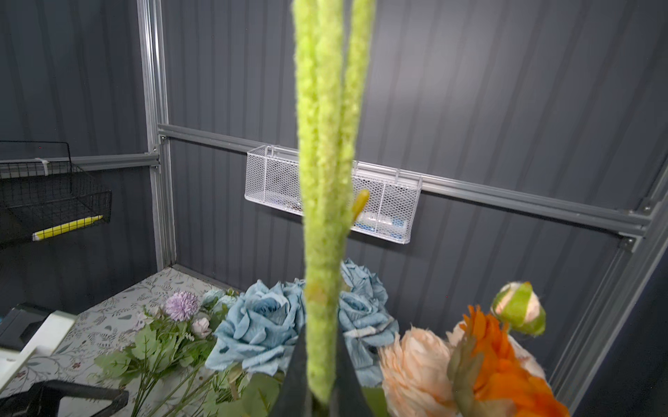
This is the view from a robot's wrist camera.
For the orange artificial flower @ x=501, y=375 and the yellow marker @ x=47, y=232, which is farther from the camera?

The yellow marker

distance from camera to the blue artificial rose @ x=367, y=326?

19.9 cm

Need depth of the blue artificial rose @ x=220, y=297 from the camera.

69.0 cm

